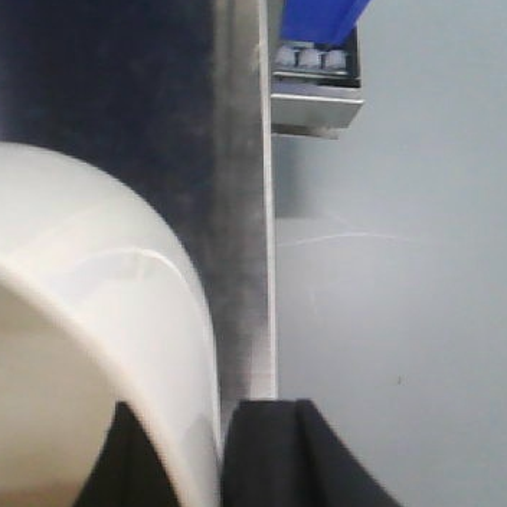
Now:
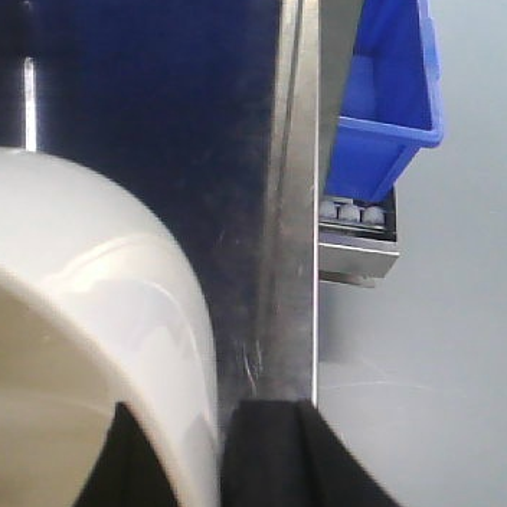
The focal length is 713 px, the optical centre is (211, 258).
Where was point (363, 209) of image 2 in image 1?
[324, 53]
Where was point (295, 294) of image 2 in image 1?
[245, 177]
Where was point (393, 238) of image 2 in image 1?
[357, 84]
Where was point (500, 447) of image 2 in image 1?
[464, 288]
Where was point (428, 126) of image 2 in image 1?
out of view
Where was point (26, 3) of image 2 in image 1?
out of view
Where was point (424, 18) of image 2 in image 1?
out of view
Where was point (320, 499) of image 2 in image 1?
on the gripper
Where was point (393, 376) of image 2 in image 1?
[359, 227]
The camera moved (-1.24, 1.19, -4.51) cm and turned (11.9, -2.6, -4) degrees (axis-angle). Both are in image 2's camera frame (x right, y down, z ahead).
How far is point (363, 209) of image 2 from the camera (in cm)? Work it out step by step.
Match in image 1: (324, 53)
Lens distortion: small
Without the rotation = (324, 53) rotated by (-11.9, 2.6, 4) degrees = (361, 214)
Shift in y = 214 - 209 = 5 px, too small to triangulate
Depth ~ 110.3 cm
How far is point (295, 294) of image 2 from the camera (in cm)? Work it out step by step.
Match in image 1: (245, 177)
Lens distortion: small
Without the rotation = (245, 177) rotated by (-11.9, 2.6, 4) degrees = (278, 329)
Shift in y = 329 - 294 = 35 px
Pixels from centre = 329 - 258 = 71 px
Depth = (focal length * move down - pixels from centre * move ahead) / shift = (713 * 1.19 - 71 * (-4.51)) / 35 = (848.47 - (-320.21)) / 35 = 1168.68 / 35 = 33.4 cm
